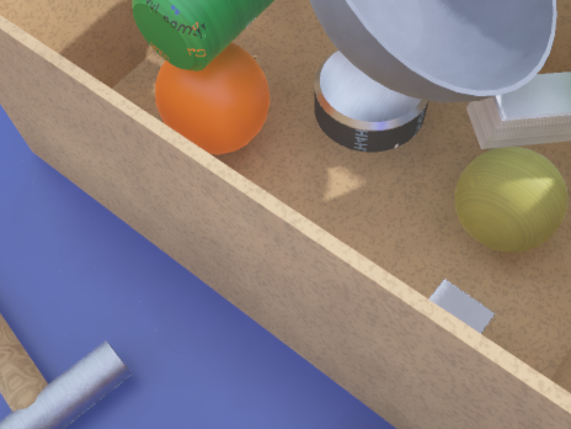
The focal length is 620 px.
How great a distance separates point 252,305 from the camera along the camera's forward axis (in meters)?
0.38

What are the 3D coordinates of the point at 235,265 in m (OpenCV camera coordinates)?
(-0.027, 0.028, 0.343)

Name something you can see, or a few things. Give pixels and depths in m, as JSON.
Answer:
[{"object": "can", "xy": [363, 109], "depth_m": 0.445}, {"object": "block", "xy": [537, 112], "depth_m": 0.370}]

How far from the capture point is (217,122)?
415 mm

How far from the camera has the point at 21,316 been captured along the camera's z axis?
41.7cm

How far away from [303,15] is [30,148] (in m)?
0.25

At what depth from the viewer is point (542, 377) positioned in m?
0.21

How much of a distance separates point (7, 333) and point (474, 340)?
0.30m

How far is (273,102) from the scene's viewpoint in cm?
49.6

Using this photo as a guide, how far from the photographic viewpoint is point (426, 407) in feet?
1.00

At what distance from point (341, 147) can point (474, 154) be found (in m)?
0.10

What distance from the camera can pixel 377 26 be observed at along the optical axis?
1.266ft

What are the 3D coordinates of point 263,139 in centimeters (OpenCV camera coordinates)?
(-1.6, -5.7, 47.8)

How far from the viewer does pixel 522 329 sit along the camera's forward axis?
15.57 inches

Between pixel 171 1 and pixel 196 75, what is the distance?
6.0 cm
